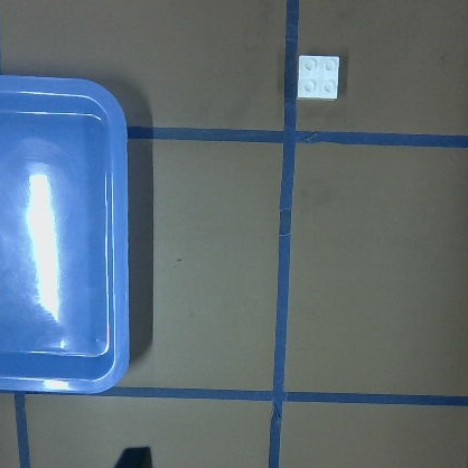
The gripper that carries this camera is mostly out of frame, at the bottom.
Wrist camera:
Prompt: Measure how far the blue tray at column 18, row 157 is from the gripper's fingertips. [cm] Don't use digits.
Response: thirty-nine centimetres

